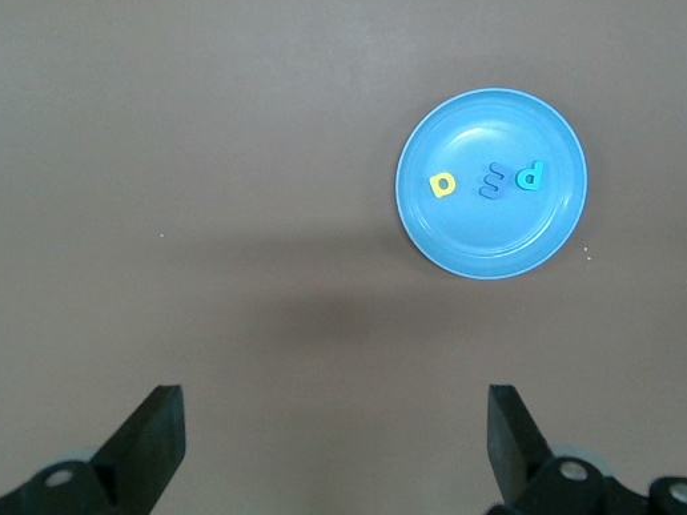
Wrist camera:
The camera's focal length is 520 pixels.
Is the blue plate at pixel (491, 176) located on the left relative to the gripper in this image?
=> no
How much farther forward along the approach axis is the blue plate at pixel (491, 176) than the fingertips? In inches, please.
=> 15.1 in
